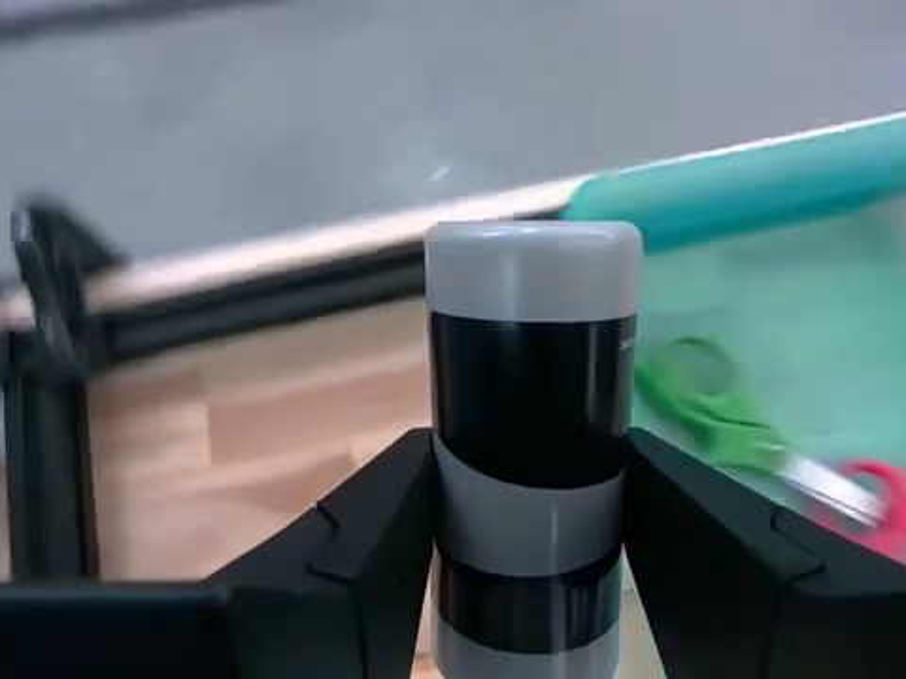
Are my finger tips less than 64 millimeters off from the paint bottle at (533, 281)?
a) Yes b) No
a
